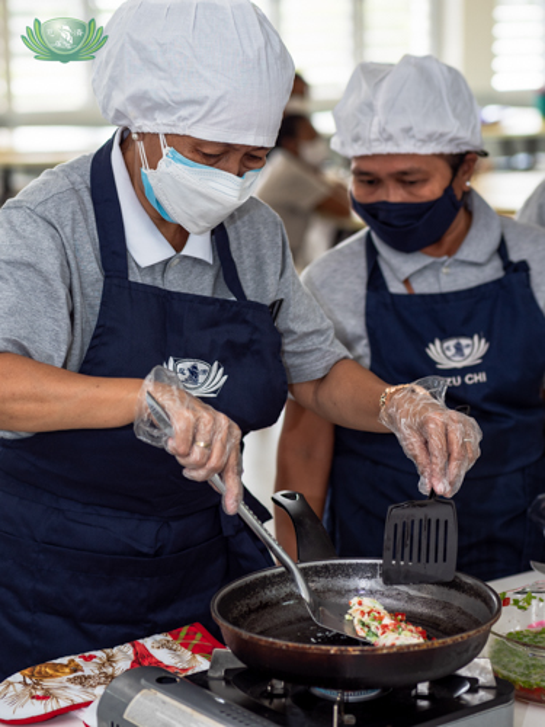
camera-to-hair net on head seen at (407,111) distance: 2.07 m
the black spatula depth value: 1.47 m
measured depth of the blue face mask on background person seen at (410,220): 2.07 m
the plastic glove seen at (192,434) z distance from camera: 1.39 m
